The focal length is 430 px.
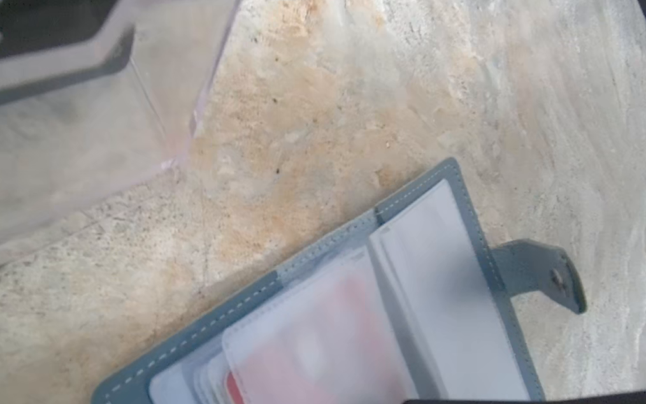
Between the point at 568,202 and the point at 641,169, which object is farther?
the point at 641,169

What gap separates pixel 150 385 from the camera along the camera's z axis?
0.082m

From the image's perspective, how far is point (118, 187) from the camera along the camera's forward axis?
0.092 metres

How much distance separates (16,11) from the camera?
66 mm

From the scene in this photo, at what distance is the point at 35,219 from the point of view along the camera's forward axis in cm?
7.8

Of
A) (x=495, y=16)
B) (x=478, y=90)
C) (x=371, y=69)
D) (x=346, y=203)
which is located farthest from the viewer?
(x=495, y=16)

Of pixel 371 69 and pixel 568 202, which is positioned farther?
pixel 568 202

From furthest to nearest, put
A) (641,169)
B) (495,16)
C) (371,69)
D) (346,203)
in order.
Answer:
(641,169), (495,16), (371,69), (346,203)

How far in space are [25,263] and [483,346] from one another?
155mm

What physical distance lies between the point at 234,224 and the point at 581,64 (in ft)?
0.967

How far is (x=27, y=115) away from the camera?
8.1 cm

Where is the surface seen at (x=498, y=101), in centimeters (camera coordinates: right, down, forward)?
(7.9, -4.2, 24.5)

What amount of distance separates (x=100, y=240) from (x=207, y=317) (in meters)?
0.030

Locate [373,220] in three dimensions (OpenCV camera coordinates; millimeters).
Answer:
(14, 6, 143)

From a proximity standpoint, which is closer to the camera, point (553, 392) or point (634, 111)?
point (553, 392)

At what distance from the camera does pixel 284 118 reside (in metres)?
0.139

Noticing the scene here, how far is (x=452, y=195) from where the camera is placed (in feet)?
0.586

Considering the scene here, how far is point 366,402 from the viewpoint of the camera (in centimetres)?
11.9

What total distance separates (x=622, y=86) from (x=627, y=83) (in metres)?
0.014

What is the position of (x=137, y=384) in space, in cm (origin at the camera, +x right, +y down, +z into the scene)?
(-3.9, 3.7, 8.1)

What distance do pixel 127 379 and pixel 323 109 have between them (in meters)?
0.104

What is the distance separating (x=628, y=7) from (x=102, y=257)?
0.469 m

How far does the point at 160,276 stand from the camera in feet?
0.315
